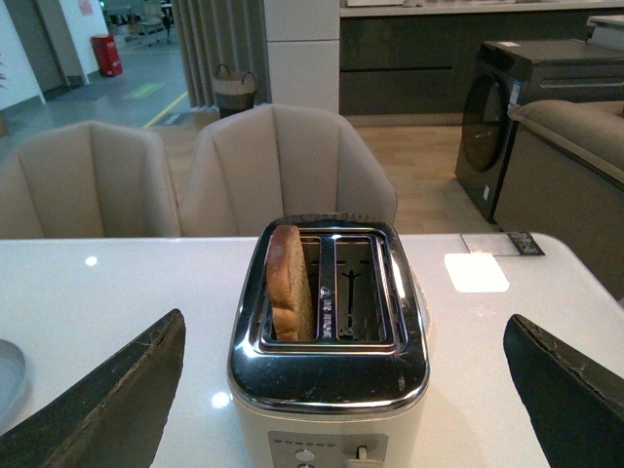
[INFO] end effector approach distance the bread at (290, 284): 17.7 cm
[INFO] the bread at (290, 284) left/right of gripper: left
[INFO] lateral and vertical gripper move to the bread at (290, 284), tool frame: left: 2.6 cm / down: 11.9 cm
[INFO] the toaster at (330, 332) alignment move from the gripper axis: right: 0.6 cm / down: 14.7 cm
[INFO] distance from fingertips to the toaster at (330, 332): 21.1 cm
